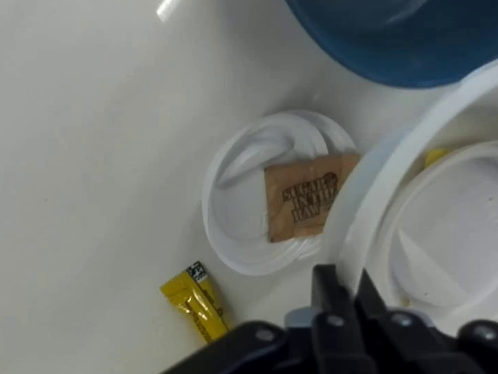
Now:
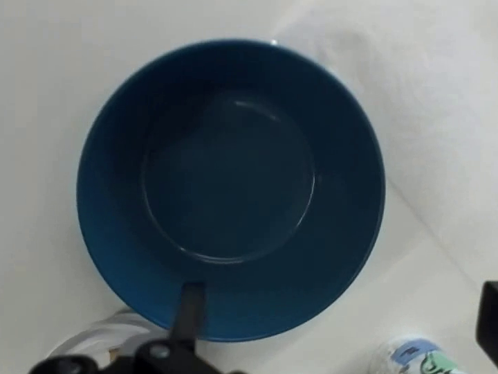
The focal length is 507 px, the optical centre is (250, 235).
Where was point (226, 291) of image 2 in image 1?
[406, 48]
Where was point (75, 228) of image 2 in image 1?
[198, 18]
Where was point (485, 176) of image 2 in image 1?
out of view
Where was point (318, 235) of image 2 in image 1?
out of view
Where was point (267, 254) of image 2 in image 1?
[428, 6]
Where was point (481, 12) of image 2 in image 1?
out of view
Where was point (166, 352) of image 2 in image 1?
on the gripper
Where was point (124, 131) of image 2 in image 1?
out of view
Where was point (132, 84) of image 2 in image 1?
out of view
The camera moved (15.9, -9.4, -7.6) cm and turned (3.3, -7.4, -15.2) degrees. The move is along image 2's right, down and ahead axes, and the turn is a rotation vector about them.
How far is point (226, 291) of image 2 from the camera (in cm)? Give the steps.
Match in image 1: (406, 48)
Lens distortion: small
With the camera's turn undone = (406, 48) rotated by (-3.3, 7.4, 15.2) degrees = (519, 128)
Disparity in x = 519 - 226 = 293 px
Pixels from centre = 519 - 250 = 269 px
Depth = (focal length * move right - pixels from centre * move ahead) / disparity = (507 * 15.9 - 269 * (-7.6)) / 293 = (8061.3 - (-2044.4)) / 293 = 10105.7 / 293 = 34.5 cm
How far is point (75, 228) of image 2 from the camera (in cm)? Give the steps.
Match in image 1: (198, 18)
Lens distortion: small
With the camera's turn undone = (198, 18) rotated by (-3.3, 7.4, 15.2) degrees = (317, 54)
Disparity in x = 317 - 75 = 242 px
Pixels from centre = 317 - 250 = 67 px
Depth = (focal length * move right - pixels from centre * move ahead) / disparity = (507 * 15.9 - 67 * (-7.6)) / 242 = (8061.3 - (-509.2)) / 242 = 8570.5 / 242 = 35.4 cm
